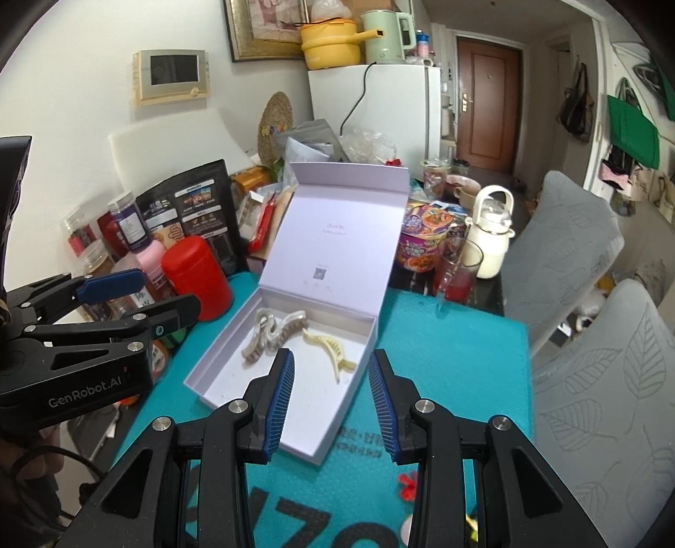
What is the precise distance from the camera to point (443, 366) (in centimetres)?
36.5

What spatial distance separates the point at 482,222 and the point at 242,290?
1.666 feet

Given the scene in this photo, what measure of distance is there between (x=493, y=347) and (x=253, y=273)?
1.645 feet

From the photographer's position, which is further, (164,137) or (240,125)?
(240,125)

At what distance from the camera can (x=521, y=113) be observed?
2343 millimetres

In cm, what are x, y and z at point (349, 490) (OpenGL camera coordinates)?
(1.7, -26.9, -24.4)

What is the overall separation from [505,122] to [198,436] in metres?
4.13

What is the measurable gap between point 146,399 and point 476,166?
4182mm

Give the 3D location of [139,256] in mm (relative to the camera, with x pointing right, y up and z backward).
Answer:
(-381, 39, -401)

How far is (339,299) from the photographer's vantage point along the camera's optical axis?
0.41 m

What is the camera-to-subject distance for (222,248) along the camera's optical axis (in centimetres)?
51.3

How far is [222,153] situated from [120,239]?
34.3 cm

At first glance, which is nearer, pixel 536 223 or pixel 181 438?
pixel 181 438

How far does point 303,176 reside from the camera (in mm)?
491

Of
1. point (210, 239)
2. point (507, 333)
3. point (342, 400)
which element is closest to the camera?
point (342, 400)

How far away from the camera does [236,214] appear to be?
554mm

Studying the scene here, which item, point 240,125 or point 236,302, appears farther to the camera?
point 240,125

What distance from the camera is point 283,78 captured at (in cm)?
79.7

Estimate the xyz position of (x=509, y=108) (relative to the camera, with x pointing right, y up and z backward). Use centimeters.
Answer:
(235.1, 230.2, -247.8)

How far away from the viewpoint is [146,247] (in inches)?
16.40

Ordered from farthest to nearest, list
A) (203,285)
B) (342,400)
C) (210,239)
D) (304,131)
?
(304,131), (210,239), (203,285), (342,400)

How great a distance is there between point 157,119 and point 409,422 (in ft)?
2.38

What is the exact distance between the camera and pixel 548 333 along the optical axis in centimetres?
51.0
